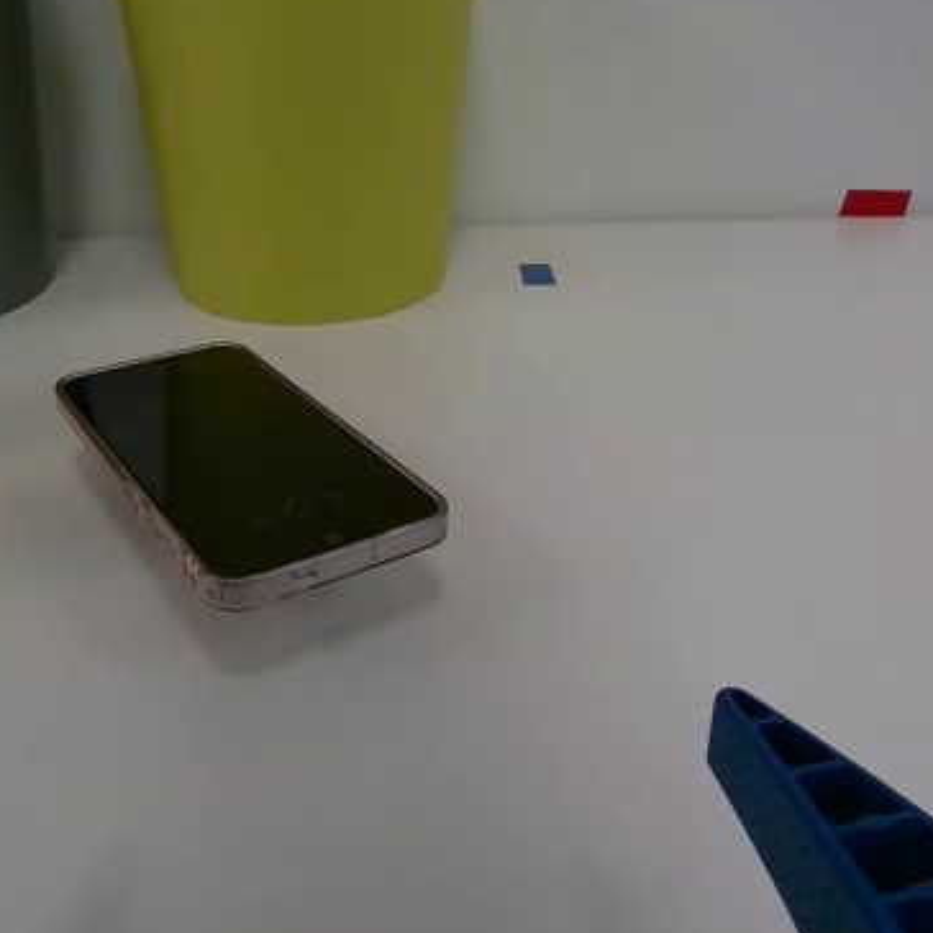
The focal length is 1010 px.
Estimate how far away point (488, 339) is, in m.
0.515
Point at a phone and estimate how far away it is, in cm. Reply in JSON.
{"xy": [247, 483], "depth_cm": 31.7}
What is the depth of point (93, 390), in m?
0.380
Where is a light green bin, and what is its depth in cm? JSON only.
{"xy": [298, 52], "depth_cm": 46.7}
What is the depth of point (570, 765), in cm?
26.1
